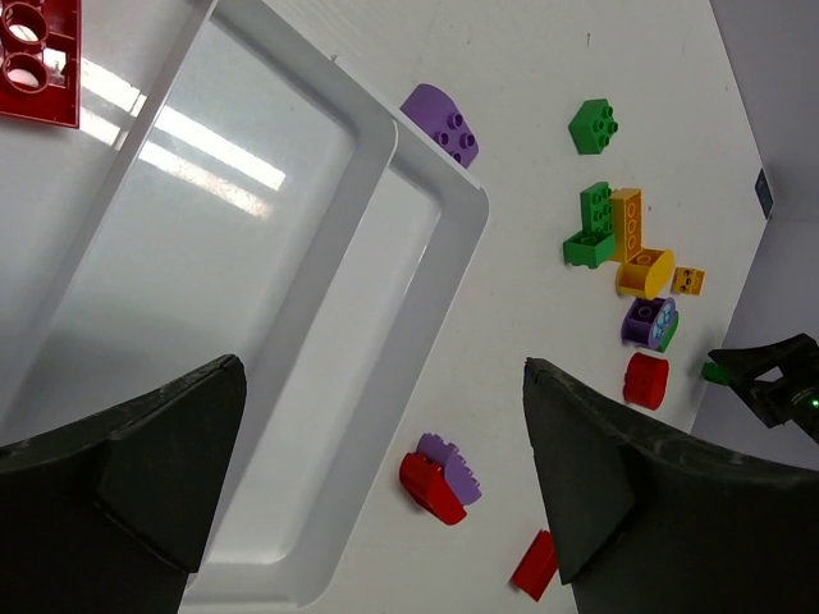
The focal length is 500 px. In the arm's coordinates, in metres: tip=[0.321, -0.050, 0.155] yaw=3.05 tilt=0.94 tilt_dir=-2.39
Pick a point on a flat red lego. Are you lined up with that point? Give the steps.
Flat red lego: at (37, 62)
Going straight down, the gripper lands at: (205, 297)
Error right in the image ≈ -0.059 m
Error up in the image ≈ 0.096 m
Image right, in the arm's axes = (cos(yaw), sin(yaw)) = (cos(3.05), sin(3.05)) = (-0.996, 0.091)
Image up, in the arm's axes = (-sin(yaw), cos(yaw)) = (-0.091, -0.996)
Move = error right × image right + error up × image up = -0.059 × (-0.996, 0.091) + 0.096 × (-0.091, -0.996) = (0.050, -0.101) m
New position = tip + move = (0.321, -0.050) + (0.050, -0.101) = (0.371, -0.151) m
Distance to move = √(0.050² + (-0.101)²) = 0.113 m
Lined up (within 0.02 m)? 0.113 ≥ 0.02, so no
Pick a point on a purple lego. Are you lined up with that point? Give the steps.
Purple lego: at (444, 124)
Going straight down, the gripper lands at: (205, 297)
Error right in the image ≈ 0.143 m
Error up in the image ≈ 0.090 m
Image right, in the arm's axes = (cos(yaw), sin(yaw)) = (cos(3.05), sin(3.05)) = (-0.996, 0.091)
Image up, in the arm's axes = (-sin(yaw), cos(yaw)) = (-0.091, -0.996)
Move = error right × image right + error up × image up = 0.143 × (-0.996, 0.091) + 0.090 × (-0.091, -0.996) = (-0.151, -0.077) m
New position = tip + move = (0.321, -0.050) + (-0.151, -0.077) = (0.170, -0.127) m
Distance to move = √((-0.151)² + (-0.077)²) = 0.169 m
Lined up (within 0.02 m)? 0.169 ≥ 0.02, so no
